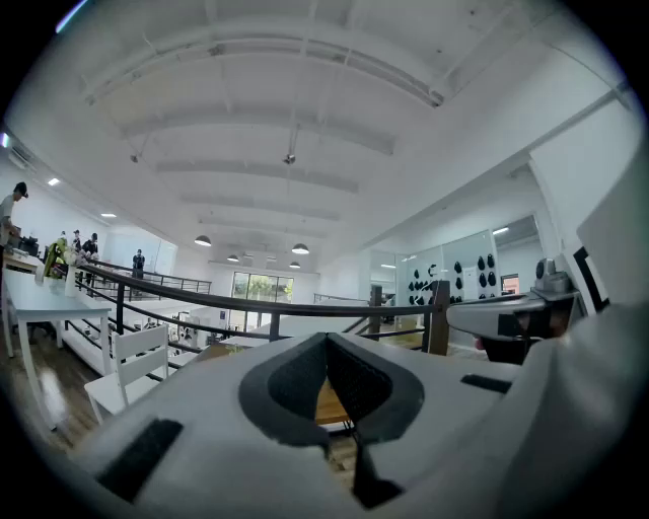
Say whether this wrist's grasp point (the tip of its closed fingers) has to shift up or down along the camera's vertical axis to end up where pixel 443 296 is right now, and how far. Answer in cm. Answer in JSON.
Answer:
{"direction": "down", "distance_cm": 36.0}

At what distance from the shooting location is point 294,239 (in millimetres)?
5768

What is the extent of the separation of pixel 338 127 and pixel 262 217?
355.1cm

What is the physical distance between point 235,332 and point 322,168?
11.103ft

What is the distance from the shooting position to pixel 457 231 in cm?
274.0

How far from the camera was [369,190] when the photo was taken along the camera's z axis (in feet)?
10.530

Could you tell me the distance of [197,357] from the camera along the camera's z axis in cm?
52.4

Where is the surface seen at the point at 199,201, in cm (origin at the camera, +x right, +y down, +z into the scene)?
(-368.5, -168.3, 363.3)

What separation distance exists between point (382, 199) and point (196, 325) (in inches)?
124.00

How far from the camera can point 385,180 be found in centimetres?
263.4

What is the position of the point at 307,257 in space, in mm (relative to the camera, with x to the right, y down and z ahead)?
(-684, 6, 6507)

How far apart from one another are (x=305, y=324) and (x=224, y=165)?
379.1cm

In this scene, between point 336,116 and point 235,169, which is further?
point 235,169

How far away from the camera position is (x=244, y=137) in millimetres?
2245

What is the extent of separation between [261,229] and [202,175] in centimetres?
249.7

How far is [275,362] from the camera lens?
6.6 cm

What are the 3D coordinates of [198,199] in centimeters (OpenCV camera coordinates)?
(-372.1, -174.6, 361.5)

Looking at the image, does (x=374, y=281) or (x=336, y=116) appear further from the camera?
(x=374, y=281)

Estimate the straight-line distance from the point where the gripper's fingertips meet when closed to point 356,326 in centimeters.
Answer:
267.5

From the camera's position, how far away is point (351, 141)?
2116mm

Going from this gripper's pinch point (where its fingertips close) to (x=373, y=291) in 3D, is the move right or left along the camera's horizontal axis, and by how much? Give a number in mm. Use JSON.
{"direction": "right", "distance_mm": 899}

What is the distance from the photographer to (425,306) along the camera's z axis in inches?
49.96

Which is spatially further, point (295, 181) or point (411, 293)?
point (411, 293)

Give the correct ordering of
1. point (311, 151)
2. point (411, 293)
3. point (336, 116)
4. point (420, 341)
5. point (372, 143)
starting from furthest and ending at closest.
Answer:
point (411, 293) → point (420, 341) → point (311, 151) → point (372, 143) → point (336, 116)

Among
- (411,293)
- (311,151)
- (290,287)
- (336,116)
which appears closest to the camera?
(336,116)

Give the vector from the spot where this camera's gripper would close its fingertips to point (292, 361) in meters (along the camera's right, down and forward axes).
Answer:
(-0.024, 0.001, -0.039)

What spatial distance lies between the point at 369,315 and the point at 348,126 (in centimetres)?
274.0
